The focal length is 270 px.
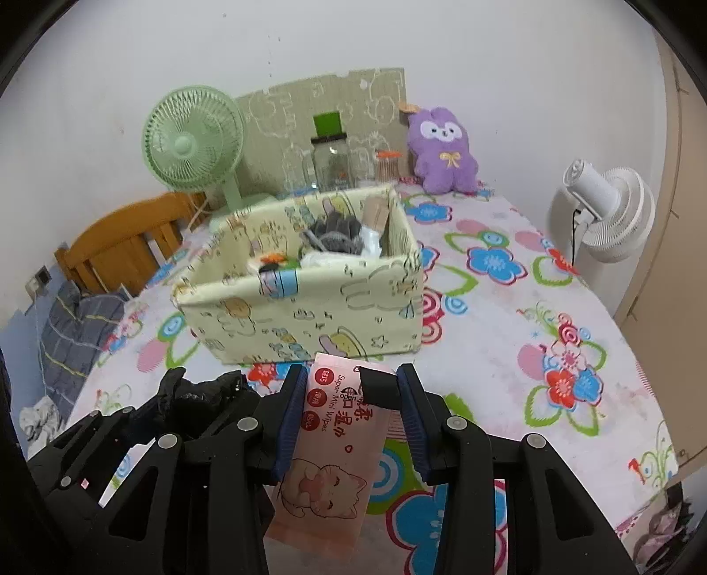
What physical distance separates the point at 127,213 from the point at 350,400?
0.932 metres

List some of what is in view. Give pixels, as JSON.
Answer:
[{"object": "white fan", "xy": [608, 212]}]

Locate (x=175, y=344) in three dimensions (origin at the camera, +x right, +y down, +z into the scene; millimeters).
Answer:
(-218, 52, 284)

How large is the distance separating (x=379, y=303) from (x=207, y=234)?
51.2cm

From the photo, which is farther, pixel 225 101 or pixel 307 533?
pixel 225 101

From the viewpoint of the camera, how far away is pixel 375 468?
3.89 inches

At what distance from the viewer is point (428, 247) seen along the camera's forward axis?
0.351 m

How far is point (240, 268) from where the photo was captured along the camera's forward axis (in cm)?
28.0

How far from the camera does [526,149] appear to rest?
52.8 cm

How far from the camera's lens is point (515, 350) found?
21.0 centimetres

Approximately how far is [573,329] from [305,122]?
2.121ft

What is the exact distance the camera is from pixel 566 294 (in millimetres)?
246

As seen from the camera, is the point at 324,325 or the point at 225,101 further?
the point at 225,101

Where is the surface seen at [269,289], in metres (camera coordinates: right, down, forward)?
(-0.055, -0.009, 0.177)

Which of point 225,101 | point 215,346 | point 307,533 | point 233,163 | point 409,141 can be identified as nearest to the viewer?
point 307,533

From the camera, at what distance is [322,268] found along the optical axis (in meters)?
0.171

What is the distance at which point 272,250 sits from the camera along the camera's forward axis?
321 mm

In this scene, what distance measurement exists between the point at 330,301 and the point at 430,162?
0.434 metres
